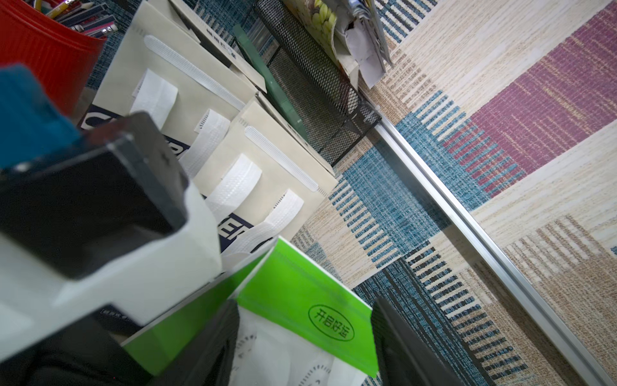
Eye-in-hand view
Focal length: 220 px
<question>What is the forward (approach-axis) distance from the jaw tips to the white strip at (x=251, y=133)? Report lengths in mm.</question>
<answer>About 132 mm along the axis.</answer>
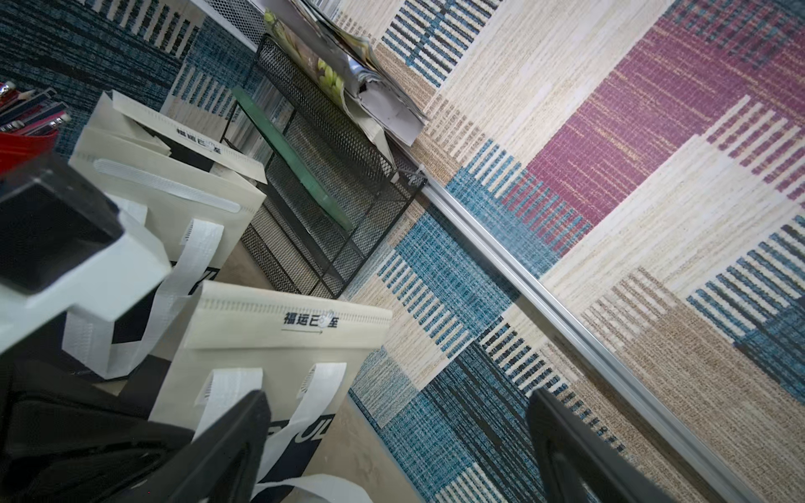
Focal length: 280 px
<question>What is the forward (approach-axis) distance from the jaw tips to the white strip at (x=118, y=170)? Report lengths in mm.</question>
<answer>About 131 mm along the axis.</answer>
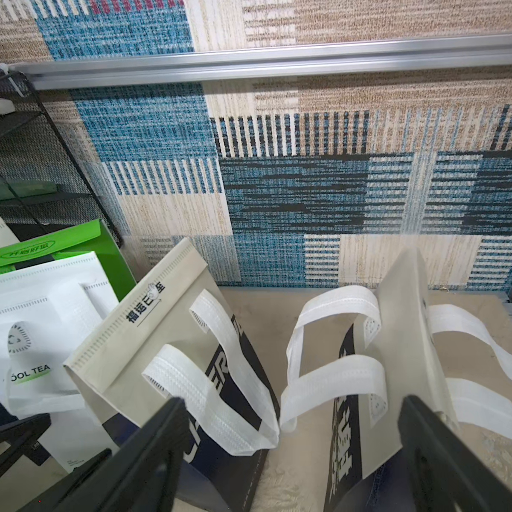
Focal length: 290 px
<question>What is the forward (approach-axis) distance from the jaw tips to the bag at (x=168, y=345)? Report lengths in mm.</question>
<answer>About 93 mm along the axis.</answer>
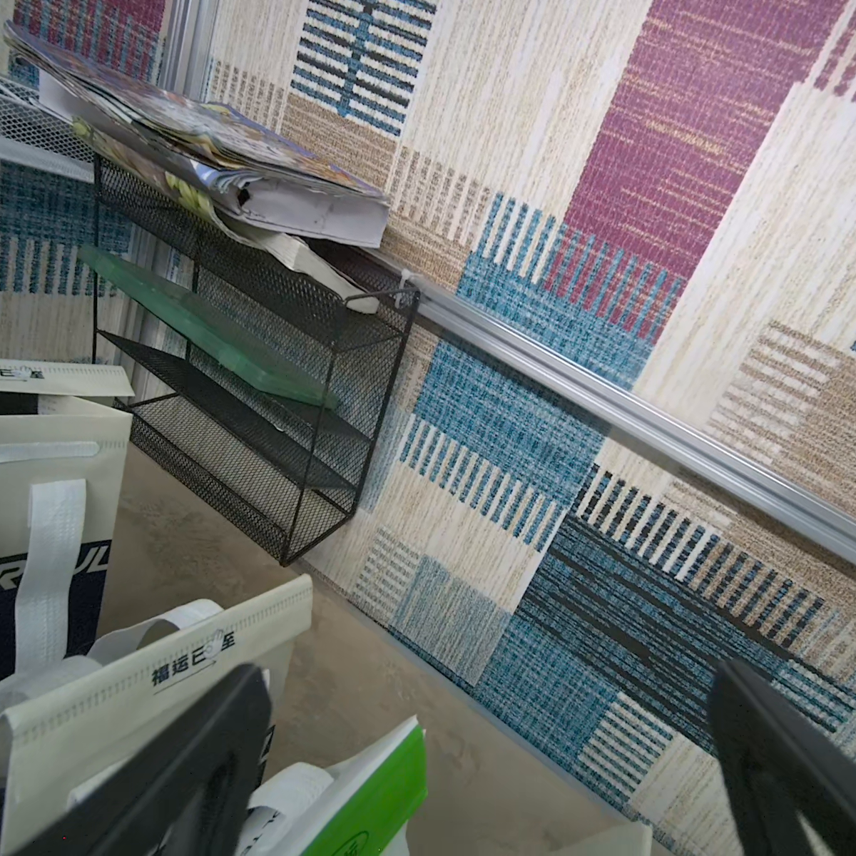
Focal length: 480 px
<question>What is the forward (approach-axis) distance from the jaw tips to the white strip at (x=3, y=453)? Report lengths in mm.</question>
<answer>About 162 mm along the axis.</answer>
